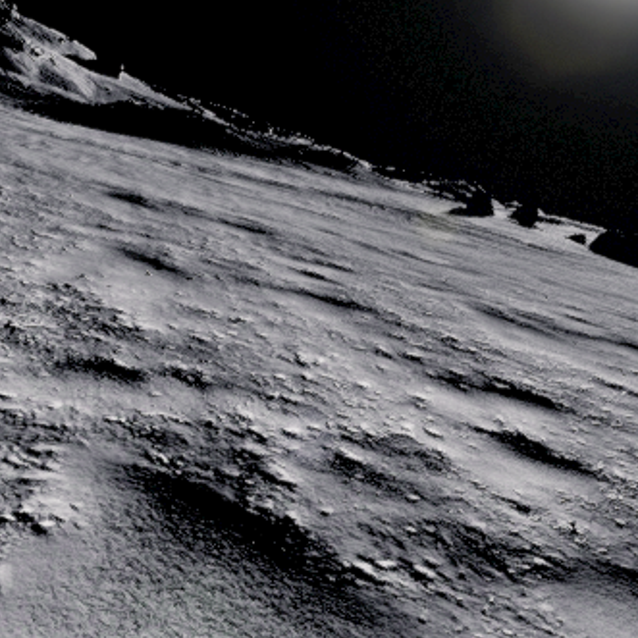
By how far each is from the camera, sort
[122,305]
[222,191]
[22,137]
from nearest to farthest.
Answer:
[122,305] → [222,191] → [22,137]

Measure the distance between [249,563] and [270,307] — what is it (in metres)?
3.35

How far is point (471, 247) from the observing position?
15886 millimetres

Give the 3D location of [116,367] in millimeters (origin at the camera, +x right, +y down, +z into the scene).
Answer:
(-1009, 240, 3254)

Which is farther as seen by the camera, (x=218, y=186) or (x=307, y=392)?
(x=218, y=186)

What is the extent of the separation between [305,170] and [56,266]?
3098 centimetres

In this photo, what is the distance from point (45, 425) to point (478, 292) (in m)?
7.41

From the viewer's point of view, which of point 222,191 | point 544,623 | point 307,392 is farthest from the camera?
point 222,191

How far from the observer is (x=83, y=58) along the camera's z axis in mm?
73965

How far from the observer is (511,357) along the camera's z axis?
17.8 ft

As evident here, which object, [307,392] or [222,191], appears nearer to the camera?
[307,392]

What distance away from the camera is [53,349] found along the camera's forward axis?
3296 millimetres

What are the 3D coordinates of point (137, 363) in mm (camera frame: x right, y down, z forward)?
(-935, 229, 3364)

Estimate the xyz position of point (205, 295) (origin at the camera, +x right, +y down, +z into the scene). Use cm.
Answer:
(-89, -19, 507)

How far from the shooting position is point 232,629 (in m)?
1.68

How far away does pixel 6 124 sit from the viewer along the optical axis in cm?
1964

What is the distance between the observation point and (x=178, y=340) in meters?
3.87

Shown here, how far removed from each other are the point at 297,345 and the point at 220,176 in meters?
17.0

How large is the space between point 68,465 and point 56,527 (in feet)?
1.21

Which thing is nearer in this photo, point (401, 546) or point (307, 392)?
point (401, 546)

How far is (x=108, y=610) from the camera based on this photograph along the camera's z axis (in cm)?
167

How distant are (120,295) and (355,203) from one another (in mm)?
18251

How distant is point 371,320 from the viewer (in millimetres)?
5558
